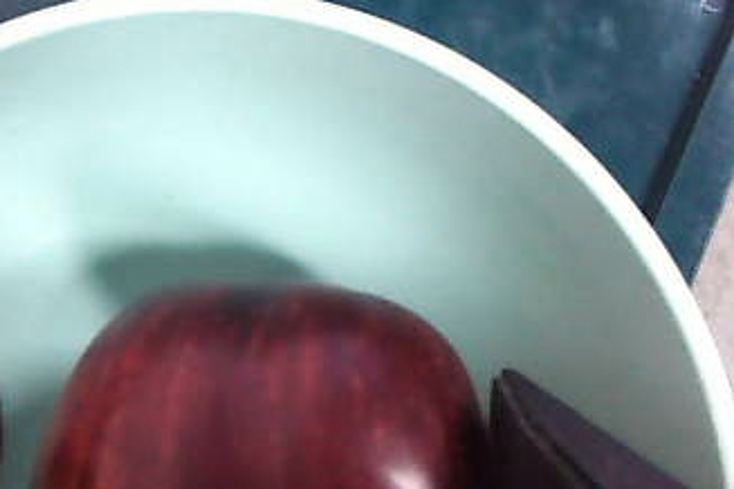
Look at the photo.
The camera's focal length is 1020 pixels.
Seen in this image, does the gripper lie left or right of the pale green bowl seen at 191,137?
Right
Which vertical direction in the image is the plum from the pale green bowl seen at 191,137? Answer up or down.
Down
Imagine the robot picked up the pale green bowl seen at 191,137 and placed it at the plum. Would it have moved the object closer to the camera or farther from the camera?
Closer
